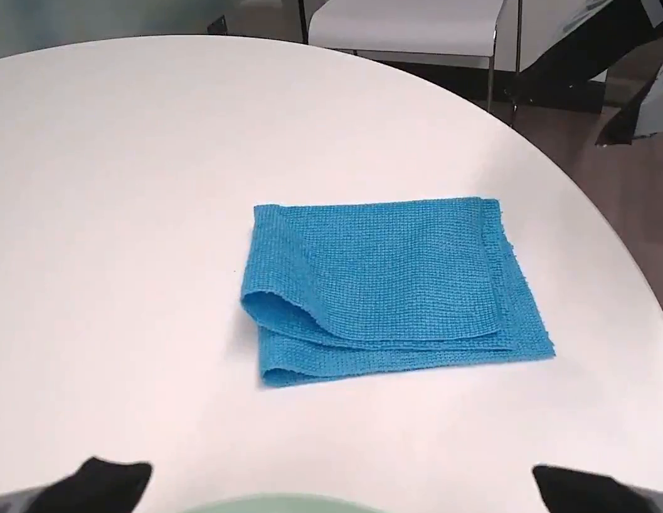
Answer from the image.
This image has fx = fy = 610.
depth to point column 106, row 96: 56.2cm
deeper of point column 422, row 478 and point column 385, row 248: point column 385, row 248
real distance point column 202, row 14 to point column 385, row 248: 134.8cm
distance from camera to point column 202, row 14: 150.0cm
